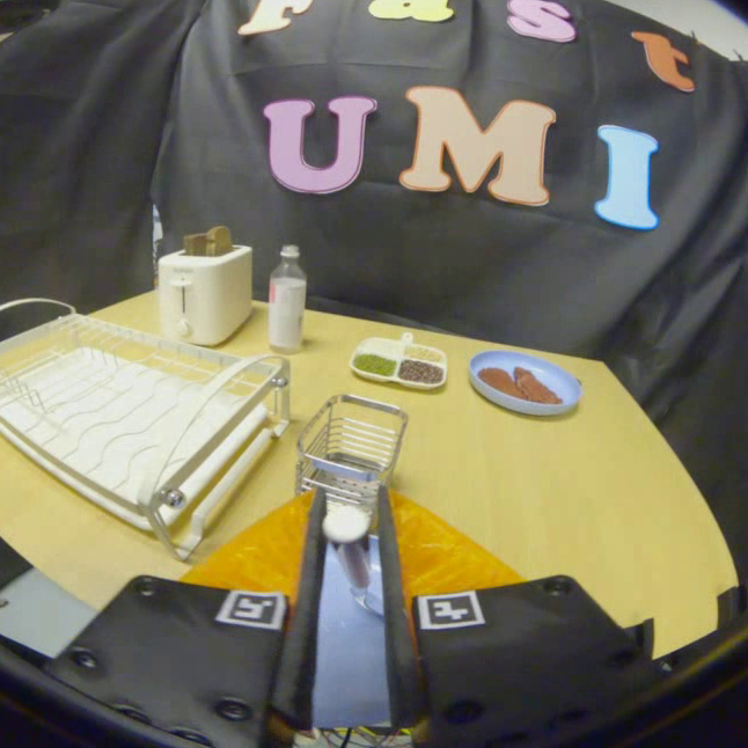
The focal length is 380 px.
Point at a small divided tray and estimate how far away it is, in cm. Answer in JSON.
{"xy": [419, 364], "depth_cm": 62.9}
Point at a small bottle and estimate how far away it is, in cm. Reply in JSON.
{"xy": [286, 283], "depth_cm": 60.5}
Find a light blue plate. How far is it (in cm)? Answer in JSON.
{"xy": [497, 358], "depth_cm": 67.3}
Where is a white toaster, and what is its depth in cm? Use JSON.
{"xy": [203, 280], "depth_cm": 58.4}
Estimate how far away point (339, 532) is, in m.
0.110
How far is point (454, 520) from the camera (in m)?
0.336
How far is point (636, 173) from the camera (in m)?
0.659
